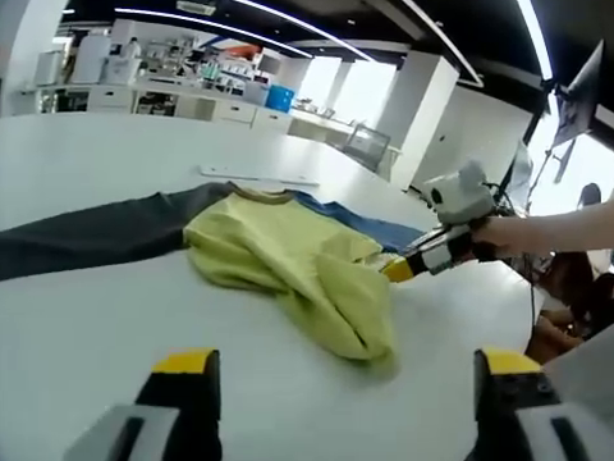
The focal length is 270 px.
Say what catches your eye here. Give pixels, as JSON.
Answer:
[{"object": "garment", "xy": [291, 260]}]

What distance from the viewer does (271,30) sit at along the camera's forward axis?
5.392m

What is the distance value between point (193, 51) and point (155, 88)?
4.095 metres

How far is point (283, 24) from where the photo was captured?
4960 mm

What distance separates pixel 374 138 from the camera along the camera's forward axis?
116.86 inches

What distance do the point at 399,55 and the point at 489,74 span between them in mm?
1853

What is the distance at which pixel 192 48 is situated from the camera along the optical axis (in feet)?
15.641

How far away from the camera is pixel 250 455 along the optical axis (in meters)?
0.126

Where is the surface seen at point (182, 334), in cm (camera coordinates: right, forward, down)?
(-10.8, 19.8, 8.5)

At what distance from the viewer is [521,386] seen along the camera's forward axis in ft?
0.193

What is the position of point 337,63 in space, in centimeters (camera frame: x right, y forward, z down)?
(59.9, 570.1, -412.7)

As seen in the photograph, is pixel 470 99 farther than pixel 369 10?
Yes

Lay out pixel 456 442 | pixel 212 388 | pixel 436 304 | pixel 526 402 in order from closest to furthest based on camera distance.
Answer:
pixel 526 402
pixel 212 388
pixel 456 442
pixel 436 304

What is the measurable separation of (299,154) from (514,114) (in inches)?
192.03

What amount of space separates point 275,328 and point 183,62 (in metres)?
6.325

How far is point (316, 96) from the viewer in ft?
20.153

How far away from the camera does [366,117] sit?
16.893 feet

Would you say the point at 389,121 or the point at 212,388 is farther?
the point at 389,121
